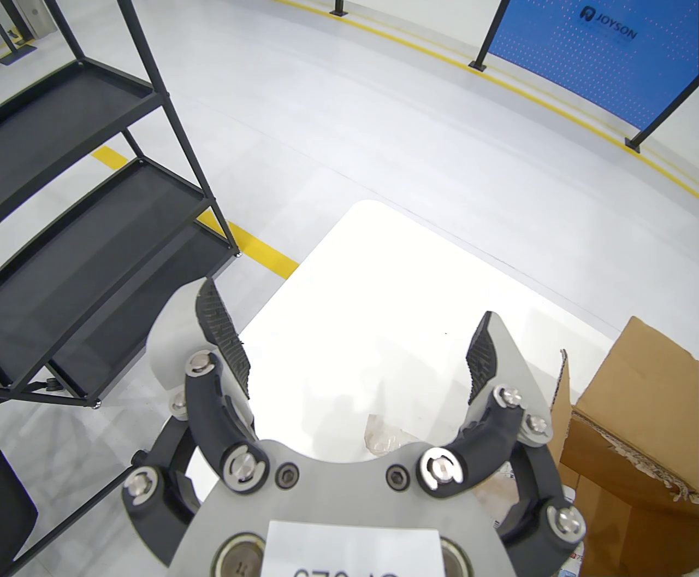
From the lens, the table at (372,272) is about 0.494 meters away.
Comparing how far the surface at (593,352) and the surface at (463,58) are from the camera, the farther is the surface at (463,58).
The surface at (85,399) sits 0.826 meters from the camera.
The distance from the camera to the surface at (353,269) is 0.493 meters.
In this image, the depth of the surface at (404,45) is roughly 2.067 meters.
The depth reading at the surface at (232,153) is 1.413 meters.
